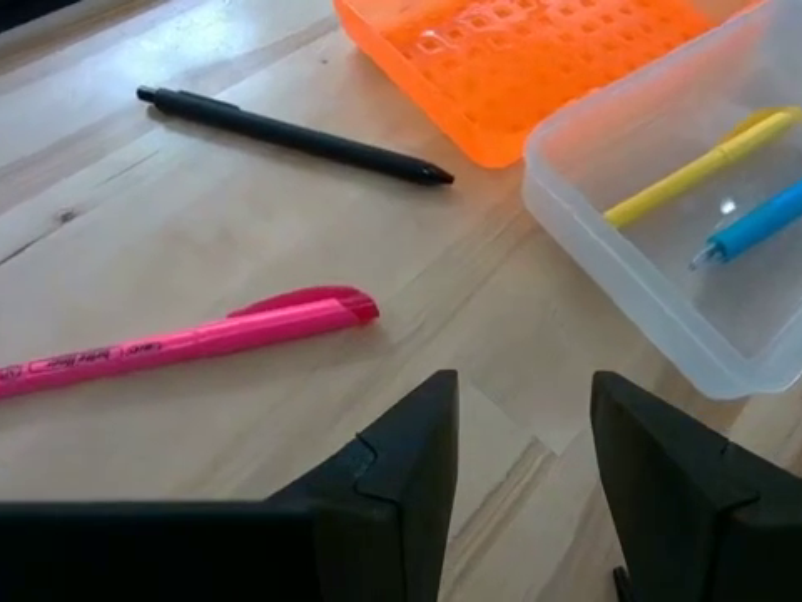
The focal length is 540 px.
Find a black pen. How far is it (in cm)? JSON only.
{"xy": [187, 106], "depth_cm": 23.6}
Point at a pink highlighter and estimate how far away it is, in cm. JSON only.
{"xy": [306, 311], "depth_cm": 19.5}
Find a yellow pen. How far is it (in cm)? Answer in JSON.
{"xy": [771, 122], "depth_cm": 27.3}
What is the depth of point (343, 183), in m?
0.236
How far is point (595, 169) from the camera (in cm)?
25.7
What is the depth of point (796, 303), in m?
0.238
